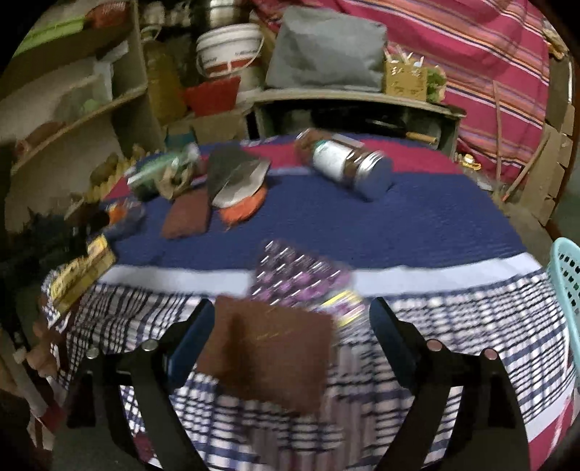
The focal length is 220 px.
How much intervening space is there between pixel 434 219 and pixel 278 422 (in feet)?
0.798

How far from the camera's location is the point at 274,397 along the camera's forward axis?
10.7cm

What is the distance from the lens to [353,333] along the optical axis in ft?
0.465

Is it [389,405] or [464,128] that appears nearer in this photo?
[389,405]

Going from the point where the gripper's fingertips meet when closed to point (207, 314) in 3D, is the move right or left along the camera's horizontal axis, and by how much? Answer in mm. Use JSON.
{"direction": "left", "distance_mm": 42}

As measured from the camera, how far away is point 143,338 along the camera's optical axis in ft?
0.475

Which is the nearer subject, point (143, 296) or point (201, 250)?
point (143, 296)

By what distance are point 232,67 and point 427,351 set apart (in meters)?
1.023

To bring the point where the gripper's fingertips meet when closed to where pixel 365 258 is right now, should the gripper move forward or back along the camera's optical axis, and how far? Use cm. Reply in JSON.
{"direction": "forward", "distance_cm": 6.2}

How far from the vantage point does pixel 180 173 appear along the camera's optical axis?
289 mm

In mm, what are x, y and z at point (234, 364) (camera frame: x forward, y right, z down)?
(118, -34, 77)

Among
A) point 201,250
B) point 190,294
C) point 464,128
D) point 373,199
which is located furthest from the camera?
point 464,128

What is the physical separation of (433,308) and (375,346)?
5.9 cm

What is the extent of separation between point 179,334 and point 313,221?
0.594 feet

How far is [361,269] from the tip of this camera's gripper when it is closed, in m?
0.080

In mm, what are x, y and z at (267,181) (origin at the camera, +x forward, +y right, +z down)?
(306, -33, -80)

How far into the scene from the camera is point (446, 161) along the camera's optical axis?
314 mm

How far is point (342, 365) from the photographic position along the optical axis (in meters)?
0.126

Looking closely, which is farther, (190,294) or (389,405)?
(190,294)

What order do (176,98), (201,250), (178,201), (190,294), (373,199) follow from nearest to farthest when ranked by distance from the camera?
(190,294), (201,250), (373,199), (178,201), (176,98)

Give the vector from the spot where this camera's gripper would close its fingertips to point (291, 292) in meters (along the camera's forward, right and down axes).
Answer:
(0.035, -0.001, 0.004)

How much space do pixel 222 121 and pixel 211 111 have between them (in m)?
0.118

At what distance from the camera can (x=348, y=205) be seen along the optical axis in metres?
0.248

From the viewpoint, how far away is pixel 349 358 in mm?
129

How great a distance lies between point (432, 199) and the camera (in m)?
0.238

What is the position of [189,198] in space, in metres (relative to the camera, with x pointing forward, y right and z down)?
(0.276, -0.136, -0.054)

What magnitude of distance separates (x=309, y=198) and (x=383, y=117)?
0.682 meters
